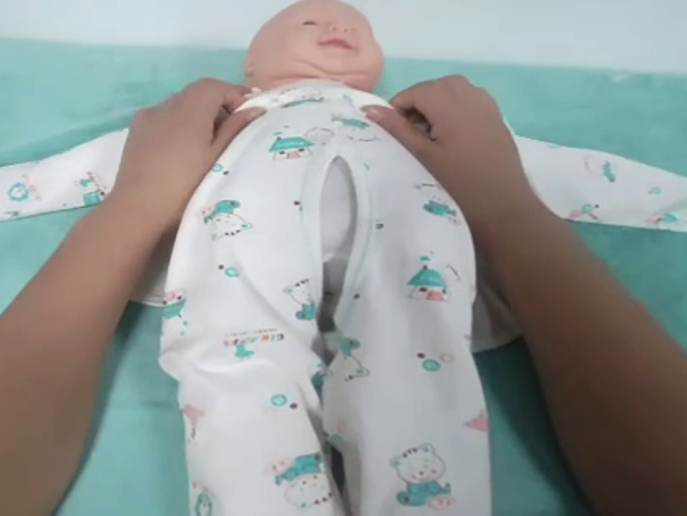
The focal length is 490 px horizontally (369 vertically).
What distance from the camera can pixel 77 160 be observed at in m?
0.317

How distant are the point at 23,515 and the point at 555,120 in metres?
0.546

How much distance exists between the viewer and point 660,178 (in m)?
0.444

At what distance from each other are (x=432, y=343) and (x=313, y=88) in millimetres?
219

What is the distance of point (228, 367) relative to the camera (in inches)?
9.28

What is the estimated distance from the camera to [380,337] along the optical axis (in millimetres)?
256

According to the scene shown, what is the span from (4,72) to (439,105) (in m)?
0.409

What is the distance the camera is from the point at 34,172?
12.27 inches

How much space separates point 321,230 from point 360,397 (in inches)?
4.21

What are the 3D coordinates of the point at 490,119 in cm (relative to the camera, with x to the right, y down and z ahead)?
(9.0, -11.6, 33.1)

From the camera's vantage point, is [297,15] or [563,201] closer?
[297,15]

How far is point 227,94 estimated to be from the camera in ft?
0.984

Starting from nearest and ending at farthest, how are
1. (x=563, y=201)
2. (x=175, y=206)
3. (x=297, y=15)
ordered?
(x=175, y=206) → (x=297, y=15) → (x=563, y=201)

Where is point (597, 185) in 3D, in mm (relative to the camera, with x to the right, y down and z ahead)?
(185, -74, 420)

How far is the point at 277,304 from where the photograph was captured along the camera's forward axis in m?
0.250

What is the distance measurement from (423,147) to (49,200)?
26.3 cm

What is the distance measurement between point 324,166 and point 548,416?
0.736 ft

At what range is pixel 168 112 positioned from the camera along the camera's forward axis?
0.938 feet

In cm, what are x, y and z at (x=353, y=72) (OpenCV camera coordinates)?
(0.7, -17.6, 35.0)

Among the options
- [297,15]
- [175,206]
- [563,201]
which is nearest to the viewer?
[175,206]

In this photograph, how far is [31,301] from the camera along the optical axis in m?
0.244
